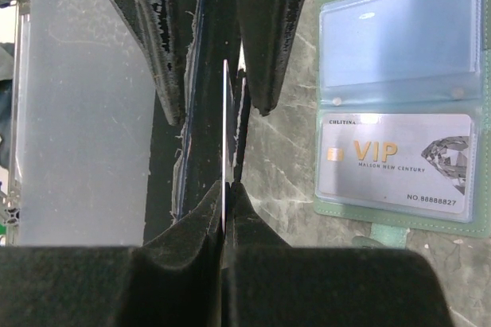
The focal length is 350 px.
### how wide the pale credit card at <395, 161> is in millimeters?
Approx. 54 millimeters

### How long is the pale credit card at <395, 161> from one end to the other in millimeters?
Approx. 90 millimeters

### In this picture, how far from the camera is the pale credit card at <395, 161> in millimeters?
Approx. 209 millimeters

